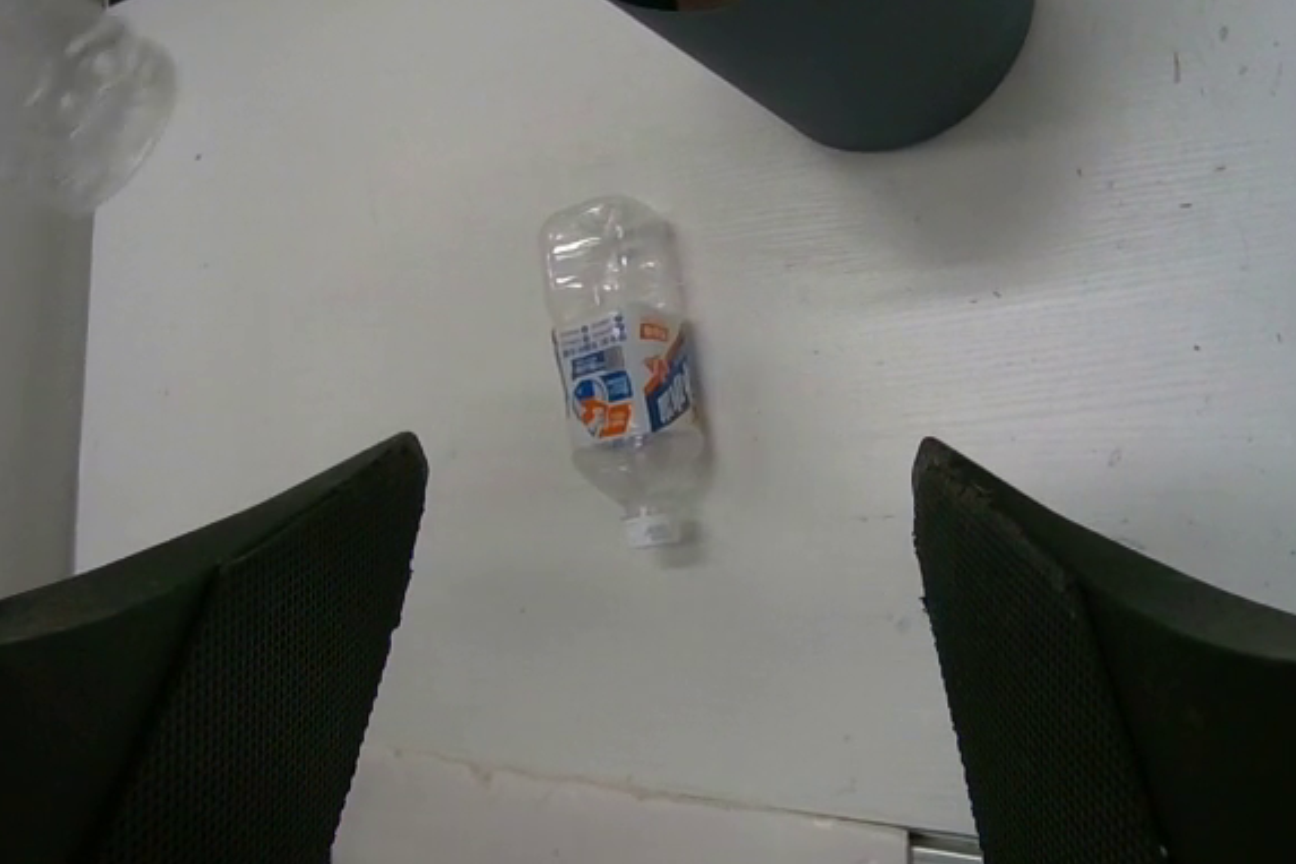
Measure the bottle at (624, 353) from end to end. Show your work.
True size ≈ 20.0 cm
Endpoints: (599, 201), (656, 547)
Size in the image = √((656 − 599)² + (547 − 201)²) = 351 px
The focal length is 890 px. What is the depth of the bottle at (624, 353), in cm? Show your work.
Depth = focal length × true size / size in the image = 890 × 20.0 / 351 = 50.7 cm
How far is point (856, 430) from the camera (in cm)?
48.0
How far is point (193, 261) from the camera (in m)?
0.761
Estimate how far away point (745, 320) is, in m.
0.517
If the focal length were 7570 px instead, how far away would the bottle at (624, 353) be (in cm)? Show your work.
Depth = focal length × true size / size in the image = 7570 × 20.0 / 351 = 431.3 cm
